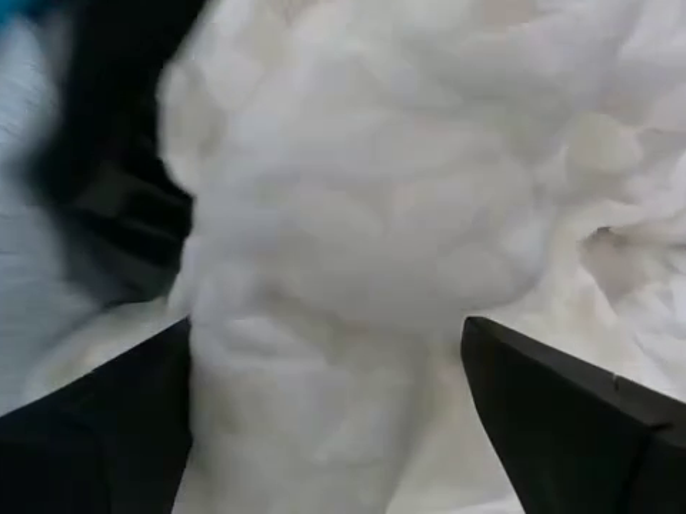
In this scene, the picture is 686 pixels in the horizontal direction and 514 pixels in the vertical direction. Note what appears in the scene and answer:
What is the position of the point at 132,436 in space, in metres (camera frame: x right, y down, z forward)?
(-0.029, 0.025, 0.061)

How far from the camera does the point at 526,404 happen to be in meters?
0.09

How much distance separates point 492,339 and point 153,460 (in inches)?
2.62

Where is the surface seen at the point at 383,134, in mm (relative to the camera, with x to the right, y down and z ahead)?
(8, -25, 96)

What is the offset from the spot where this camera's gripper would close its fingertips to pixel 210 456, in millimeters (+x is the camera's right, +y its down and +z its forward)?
(-28, 22, -17)

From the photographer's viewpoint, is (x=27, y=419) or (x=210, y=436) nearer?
(x=27, y=419)

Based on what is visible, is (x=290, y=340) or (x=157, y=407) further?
(x=290, y=340)

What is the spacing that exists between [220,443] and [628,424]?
0.230ft

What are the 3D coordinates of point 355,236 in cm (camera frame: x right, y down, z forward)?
(0.2, -0.4, 9.7)

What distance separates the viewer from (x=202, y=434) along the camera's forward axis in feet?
0.30

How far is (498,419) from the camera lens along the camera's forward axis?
9.5 centimetres

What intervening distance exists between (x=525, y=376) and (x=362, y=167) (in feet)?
0.16

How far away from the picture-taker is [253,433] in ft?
0.30

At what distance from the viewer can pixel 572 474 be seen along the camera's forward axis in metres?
0.07

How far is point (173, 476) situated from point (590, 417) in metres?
0.07

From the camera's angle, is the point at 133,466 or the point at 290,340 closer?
the point at 133,466

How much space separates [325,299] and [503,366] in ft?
0.12

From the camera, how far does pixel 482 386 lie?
0.329 feet

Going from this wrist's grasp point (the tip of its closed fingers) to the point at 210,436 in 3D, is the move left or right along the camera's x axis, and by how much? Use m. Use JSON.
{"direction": "left", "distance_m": 0.028}

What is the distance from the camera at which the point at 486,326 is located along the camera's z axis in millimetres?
100

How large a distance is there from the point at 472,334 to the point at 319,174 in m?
0.05

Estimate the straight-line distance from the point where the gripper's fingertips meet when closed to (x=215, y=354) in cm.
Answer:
3.3

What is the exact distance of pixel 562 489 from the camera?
0.08m

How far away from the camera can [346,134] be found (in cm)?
9.4
